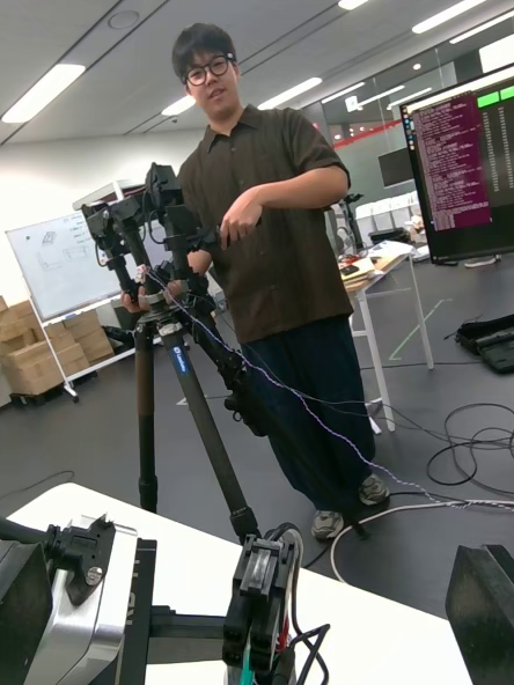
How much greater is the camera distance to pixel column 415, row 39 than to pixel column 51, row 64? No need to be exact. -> Approximately 1.4 metres
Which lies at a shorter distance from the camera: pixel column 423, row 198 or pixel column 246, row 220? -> Pixel column 246, row 220
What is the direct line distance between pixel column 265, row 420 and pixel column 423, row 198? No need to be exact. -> Approximately 1.1 metres
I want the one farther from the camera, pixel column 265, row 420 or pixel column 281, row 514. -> Pixel column 281, row 514
